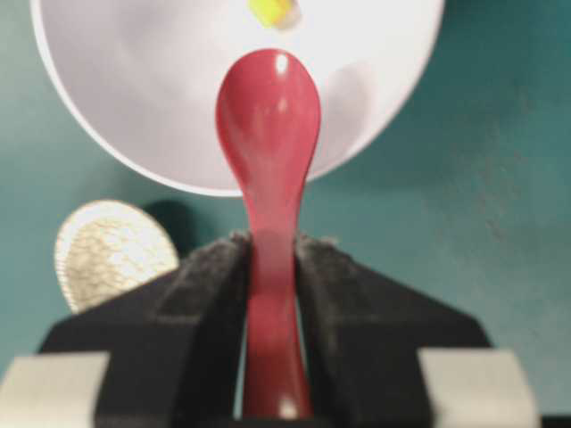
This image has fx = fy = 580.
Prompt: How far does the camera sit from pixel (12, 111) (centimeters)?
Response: About 29.4 cm

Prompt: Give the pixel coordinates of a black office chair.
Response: No black office chair visible

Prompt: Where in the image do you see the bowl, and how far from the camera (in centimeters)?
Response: (134, 88), 23.8 cm

